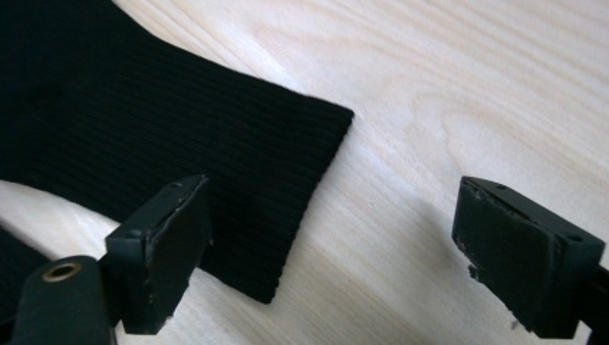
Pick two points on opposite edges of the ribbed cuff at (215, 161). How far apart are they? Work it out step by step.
Real size ≈ 11.0 cm
Edge pixels: (60, 85), (306, 206)
Size in the image = sqrt((306 - 60)^2 + (206 - 85)^2) = 274 px
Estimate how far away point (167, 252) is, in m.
0.067
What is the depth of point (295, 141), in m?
0.105
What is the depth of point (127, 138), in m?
0.110
